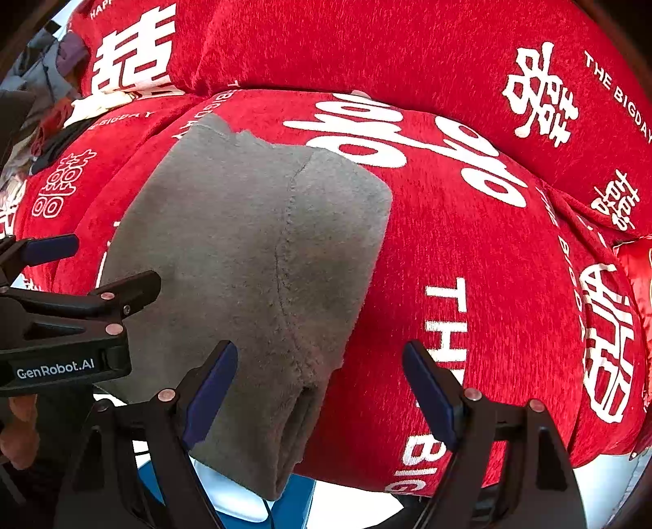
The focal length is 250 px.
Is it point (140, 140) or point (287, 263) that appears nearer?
point (287, 263)

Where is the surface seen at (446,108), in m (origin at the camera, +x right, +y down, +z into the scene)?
(0.208, -0.280, 0.307)

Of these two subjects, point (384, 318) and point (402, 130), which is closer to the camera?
point (384, 318)

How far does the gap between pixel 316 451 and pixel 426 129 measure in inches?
17.01

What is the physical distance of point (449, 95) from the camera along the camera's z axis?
0.279 metres

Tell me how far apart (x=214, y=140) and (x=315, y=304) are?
0.652 feet

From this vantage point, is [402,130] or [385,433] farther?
[402,130]

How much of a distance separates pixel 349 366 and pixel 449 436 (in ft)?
0.376

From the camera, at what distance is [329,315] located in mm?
140

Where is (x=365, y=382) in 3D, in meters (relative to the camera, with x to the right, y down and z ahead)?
(0.033, 0.077, 0.169)

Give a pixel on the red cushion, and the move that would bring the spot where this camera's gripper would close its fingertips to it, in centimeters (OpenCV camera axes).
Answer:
(468,243), offset (14.2, -6.9, 8.1)

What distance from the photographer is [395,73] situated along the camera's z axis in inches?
11.01

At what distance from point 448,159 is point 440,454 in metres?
0.338

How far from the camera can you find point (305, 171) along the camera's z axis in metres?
0.190

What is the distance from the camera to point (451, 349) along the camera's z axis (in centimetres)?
17.1

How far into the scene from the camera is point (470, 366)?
0.546ft

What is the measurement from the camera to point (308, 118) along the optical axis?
0.989 ft

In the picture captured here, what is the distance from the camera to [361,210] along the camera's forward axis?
17.5 cm
